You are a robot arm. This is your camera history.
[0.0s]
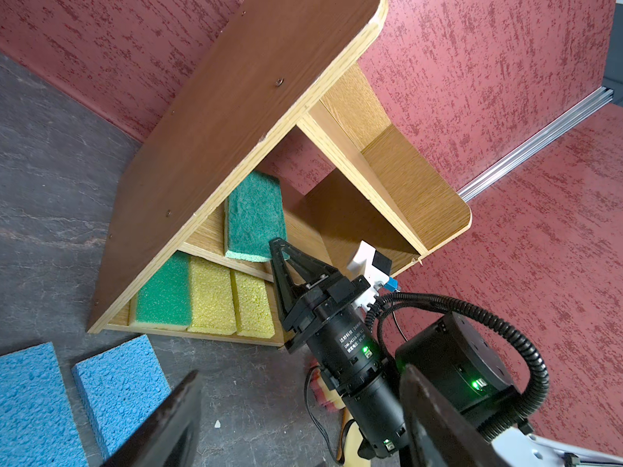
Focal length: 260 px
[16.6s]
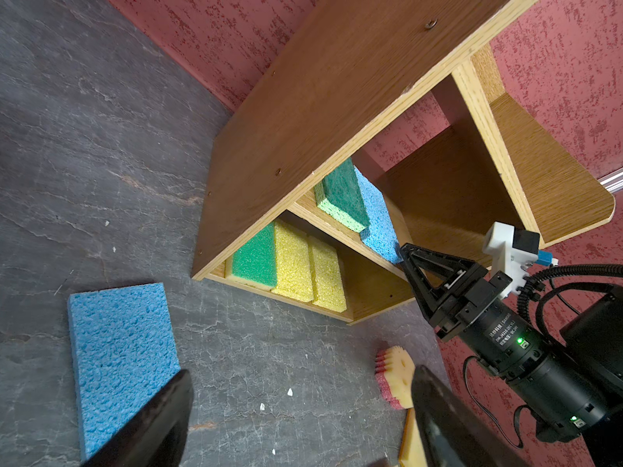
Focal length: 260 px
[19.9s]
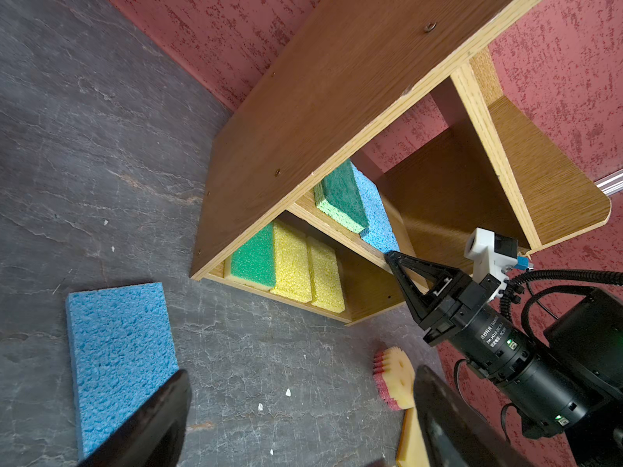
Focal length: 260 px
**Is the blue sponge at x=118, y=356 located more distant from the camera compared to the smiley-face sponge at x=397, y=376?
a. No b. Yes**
a

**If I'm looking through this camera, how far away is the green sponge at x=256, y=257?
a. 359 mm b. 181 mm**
a

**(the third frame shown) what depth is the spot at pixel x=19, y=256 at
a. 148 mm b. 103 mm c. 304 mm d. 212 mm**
d

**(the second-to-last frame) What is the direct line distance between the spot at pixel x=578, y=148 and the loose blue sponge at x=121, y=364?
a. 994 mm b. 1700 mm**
a

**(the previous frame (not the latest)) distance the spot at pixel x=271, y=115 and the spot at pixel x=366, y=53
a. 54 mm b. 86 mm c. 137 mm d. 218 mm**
c

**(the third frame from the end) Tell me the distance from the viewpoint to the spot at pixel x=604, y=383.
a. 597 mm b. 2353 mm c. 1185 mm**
a

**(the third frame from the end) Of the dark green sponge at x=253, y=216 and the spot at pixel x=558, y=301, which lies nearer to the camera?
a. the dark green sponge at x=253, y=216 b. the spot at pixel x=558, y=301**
a

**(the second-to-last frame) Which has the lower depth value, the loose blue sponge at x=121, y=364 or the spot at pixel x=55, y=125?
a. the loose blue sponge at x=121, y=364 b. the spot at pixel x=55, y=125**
a

